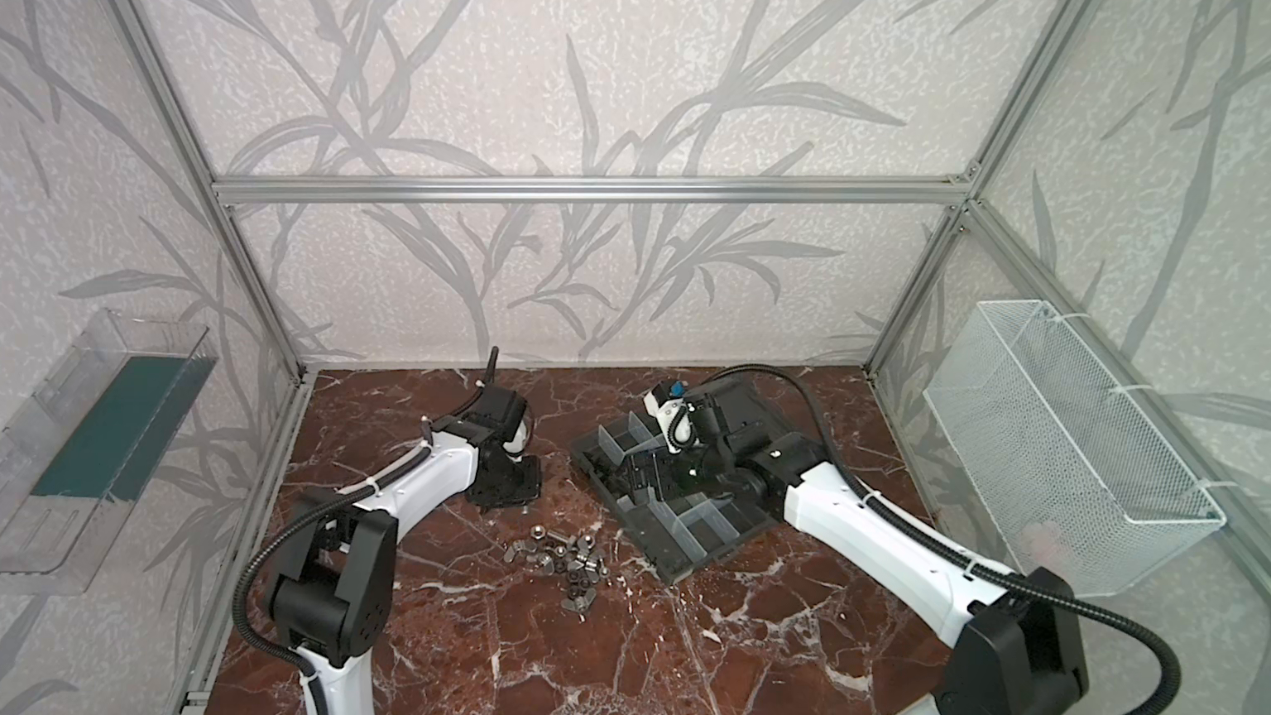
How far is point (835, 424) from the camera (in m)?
1.16
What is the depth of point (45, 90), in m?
0.68
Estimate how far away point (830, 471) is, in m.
0.58
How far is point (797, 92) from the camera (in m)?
0.88
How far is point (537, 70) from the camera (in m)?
0.86
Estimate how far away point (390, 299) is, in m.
1.16
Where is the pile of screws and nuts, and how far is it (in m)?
(573, 558), 0.961 m
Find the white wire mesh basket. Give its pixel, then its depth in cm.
(1054, 491), 80.9 cm
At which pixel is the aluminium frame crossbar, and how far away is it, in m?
(898, 190), 0.965 m
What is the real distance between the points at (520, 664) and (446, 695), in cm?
10.9
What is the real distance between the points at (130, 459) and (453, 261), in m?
0.62
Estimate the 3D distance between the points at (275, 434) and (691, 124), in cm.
93.2
